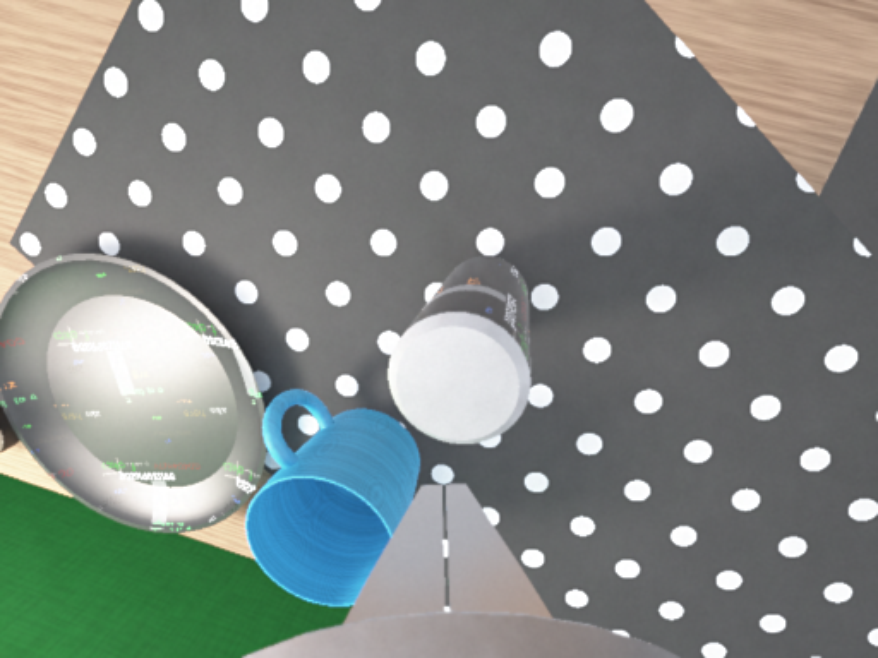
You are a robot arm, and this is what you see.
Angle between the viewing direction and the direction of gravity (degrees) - 21 deg
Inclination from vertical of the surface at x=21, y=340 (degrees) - 65 deg
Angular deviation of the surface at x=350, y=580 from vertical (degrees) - 2 deg
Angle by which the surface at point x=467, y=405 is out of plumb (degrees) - 90 deg
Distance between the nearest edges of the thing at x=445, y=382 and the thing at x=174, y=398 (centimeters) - 14 cm
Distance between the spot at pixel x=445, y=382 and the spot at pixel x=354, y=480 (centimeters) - 12 cm
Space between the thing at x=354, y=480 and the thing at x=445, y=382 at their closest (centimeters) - 8 cm
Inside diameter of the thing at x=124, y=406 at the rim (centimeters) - 22 cm
